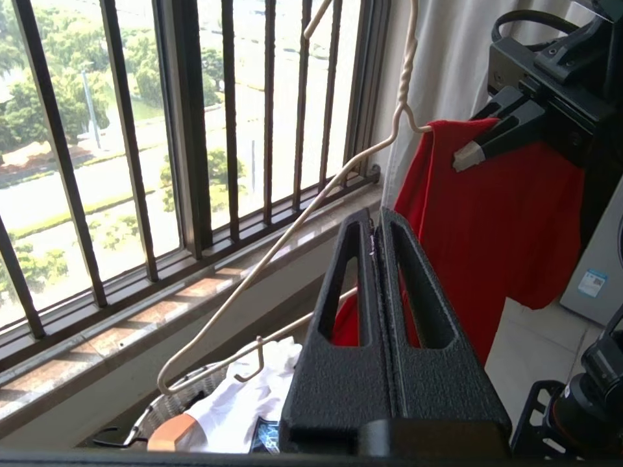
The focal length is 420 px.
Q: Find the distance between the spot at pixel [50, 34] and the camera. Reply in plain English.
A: The spot at pixel [50, 34] sits 71.3 cm from the camera.
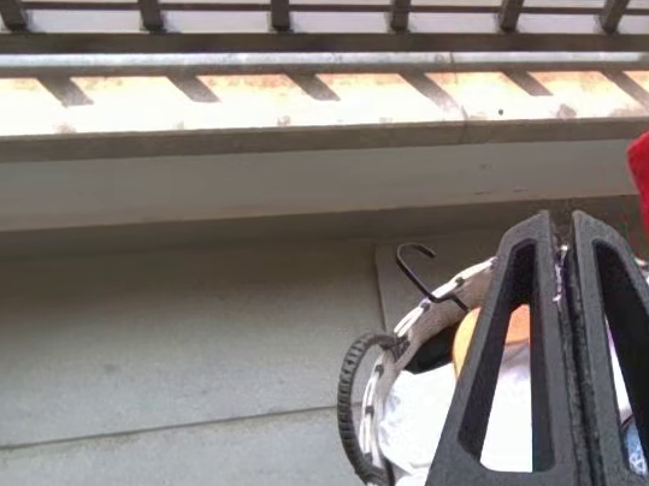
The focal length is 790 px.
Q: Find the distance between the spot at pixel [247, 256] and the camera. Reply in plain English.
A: The spot at pixel [247, 256] sits 113.2 cm from the camera.
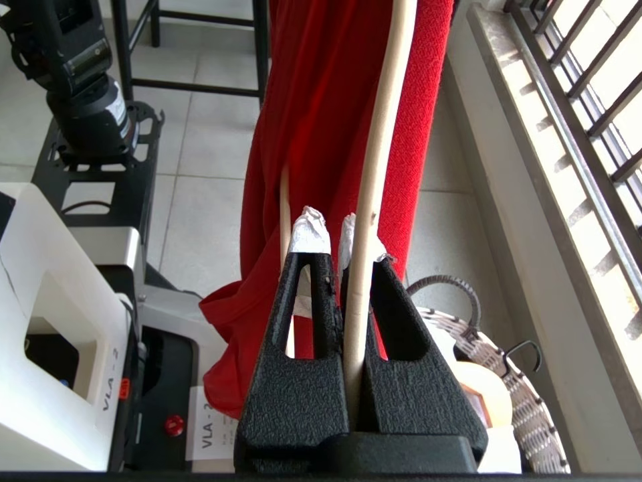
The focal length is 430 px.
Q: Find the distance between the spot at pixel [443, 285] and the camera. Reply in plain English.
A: The spot at pixel [443, 285] sits 110.0 cm from the camera.
